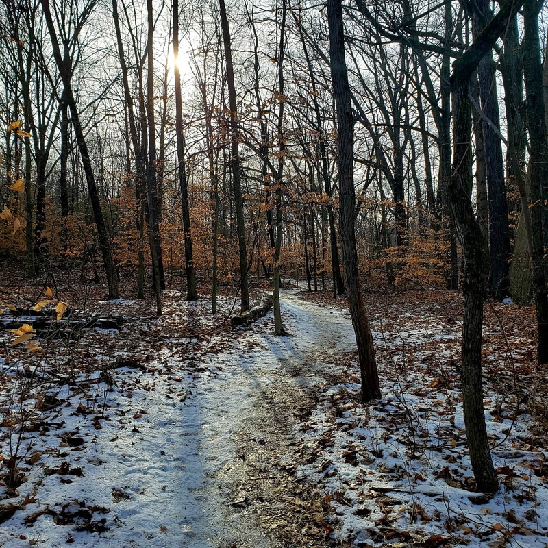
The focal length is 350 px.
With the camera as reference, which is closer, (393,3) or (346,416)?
(393,3)

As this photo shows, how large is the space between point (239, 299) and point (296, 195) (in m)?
8.83

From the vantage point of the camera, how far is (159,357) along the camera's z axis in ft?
24.3

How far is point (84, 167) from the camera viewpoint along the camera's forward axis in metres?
12.5

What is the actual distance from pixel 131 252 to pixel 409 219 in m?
14.9

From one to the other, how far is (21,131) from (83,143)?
469 inches

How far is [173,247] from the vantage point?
20.5 m

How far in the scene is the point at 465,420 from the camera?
298 cm

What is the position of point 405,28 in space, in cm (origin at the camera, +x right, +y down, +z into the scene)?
(137, -255, 361)

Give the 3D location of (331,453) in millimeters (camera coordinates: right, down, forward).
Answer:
(671, 2085, 4035)

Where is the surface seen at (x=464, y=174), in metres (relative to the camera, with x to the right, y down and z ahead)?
(1.65, -0.86, 3.01)

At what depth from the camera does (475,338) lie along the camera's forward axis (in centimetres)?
285

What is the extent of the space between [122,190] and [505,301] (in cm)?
1721

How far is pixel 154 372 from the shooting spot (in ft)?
21.3

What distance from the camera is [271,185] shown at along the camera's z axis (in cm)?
787

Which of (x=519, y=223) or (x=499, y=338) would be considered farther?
(x=519, y=223)

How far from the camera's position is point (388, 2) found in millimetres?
3949

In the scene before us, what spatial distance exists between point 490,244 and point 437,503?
11.0 metres

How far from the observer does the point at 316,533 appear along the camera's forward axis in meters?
3.01

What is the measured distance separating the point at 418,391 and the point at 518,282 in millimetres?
7197

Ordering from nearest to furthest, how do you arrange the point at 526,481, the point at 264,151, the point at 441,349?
the point at 526,481 → the point at 264,151 → the point at 441,349

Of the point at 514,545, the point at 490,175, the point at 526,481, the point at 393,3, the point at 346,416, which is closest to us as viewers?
the point at 514,545

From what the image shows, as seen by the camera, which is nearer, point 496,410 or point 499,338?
point 496,410
